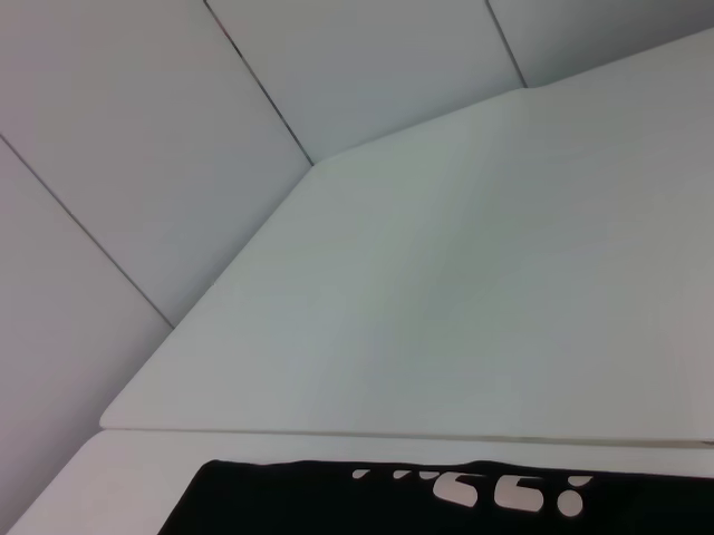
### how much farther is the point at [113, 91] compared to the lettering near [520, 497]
55.8 cm farther.

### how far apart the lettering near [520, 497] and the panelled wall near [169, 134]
~79.6 cm

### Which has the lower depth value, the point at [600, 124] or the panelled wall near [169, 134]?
The closer one is the point at [600, 124].

